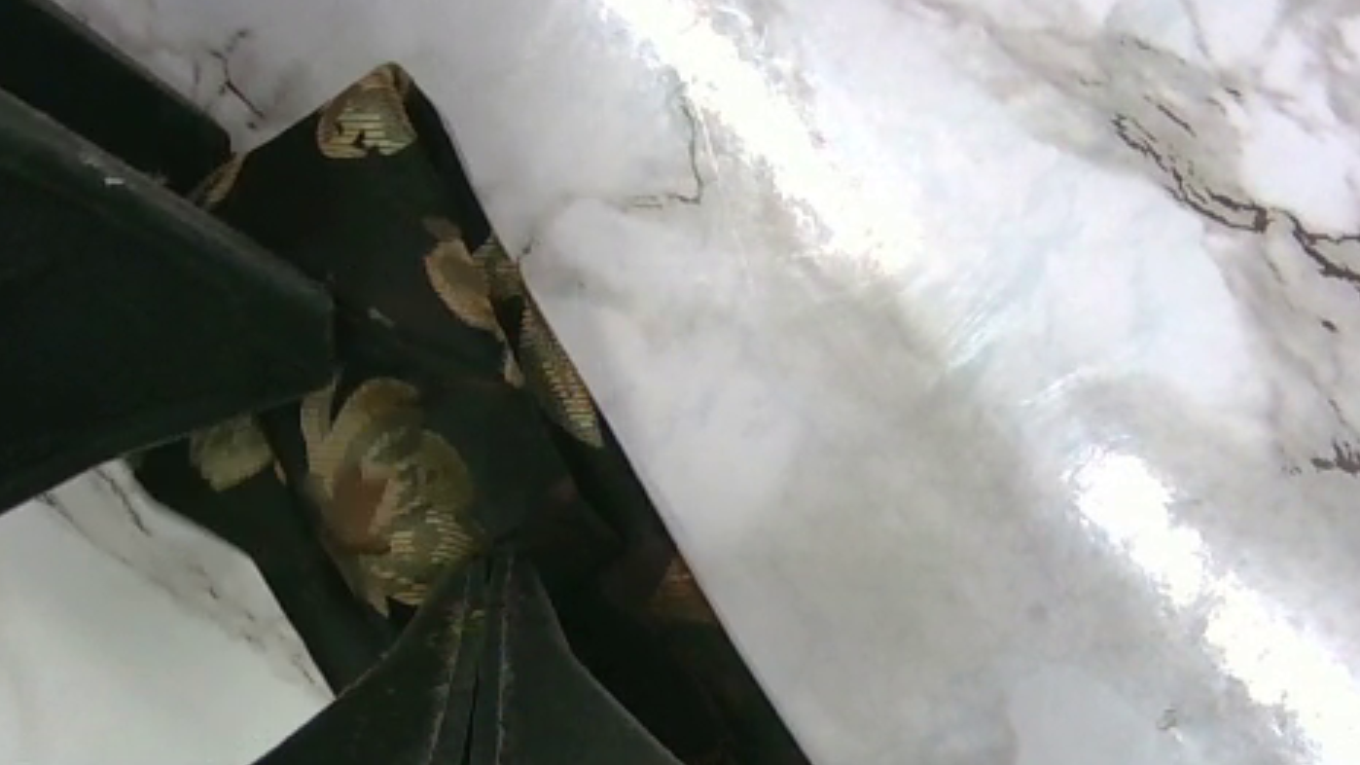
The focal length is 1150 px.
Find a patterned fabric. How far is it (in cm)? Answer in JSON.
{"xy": [456, 445], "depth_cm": 14.6}
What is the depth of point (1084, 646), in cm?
14.2
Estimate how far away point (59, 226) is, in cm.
10.2
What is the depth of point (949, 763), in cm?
14.7
